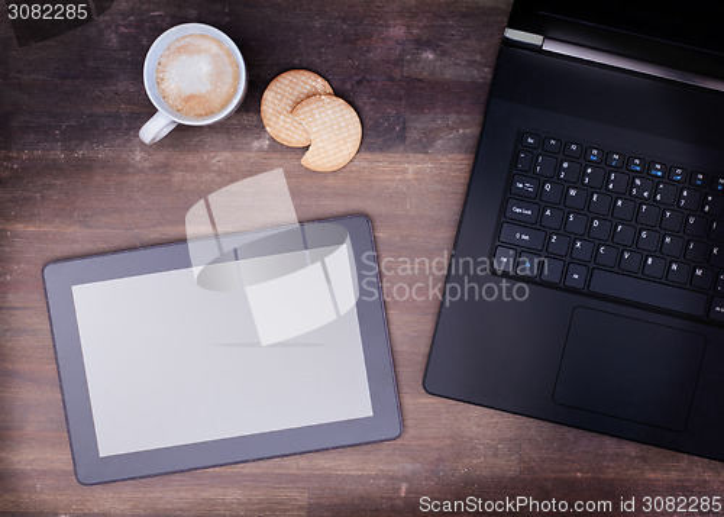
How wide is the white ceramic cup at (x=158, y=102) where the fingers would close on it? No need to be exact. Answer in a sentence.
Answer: It measures about 0.08 m.
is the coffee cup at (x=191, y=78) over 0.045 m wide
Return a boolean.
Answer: True
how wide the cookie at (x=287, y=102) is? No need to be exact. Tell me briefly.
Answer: About 0.06 m, judging by the image.
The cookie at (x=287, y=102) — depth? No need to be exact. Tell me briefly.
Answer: 0.73 m or so.
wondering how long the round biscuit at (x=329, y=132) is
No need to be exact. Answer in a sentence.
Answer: It's about 0.06 m long.
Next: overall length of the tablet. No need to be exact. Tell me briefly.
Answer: 0.26 m, roughly.
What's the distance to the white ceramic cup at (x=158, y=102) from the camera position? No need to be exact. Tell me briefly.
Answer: 0.71 m, roughly.
